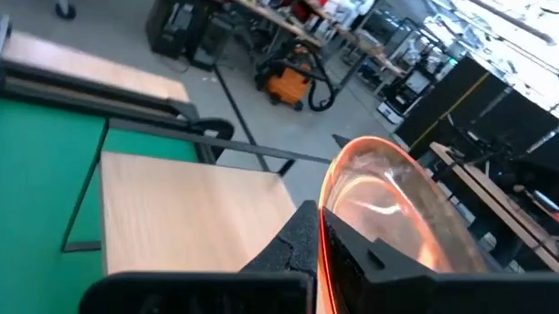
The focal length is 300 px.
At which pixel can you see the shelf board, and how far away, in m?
(183, 214), 0.243 m

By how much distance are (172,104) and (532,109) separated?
4.183m

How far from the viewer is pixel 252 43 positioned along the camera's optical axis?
12.038 ft

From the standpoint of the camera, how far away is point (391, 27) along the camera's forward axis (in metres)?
5.018

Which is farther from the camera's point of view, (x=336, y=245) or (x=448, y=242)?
(x=448, y=242)

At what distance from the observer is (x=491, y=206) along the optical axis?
6.346ft

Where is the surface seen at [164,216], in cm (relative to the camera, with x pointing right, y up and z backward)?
(-8.9, -4.7, -23.1)

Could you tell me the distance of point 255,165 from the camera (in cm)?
215.7

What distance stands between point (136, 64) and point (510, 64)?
15.403 ft

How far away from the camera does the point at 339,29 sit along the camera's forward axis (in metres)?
3.103

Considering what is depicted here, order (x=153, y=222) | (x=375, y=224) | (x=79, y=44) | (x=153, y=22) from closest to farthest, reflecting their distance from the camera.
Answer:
(x=375, y=224) < (x=153, y=222) < (x=79, y=44) < (x=153, y=22)

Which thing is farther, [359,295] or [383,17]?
[383,17]

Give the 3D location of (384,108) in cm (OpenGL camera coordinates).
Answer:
(191.4, 89.2, -536.3)

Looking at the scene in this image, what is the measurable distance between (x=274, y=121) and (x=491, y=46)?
144.00 inches

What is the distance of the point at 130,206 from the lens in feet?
0.725

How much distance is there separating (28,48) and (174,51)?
7.374ft

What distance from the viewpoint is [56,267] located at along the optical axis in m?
0.293

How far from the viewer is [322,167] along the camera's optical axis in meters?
2.757
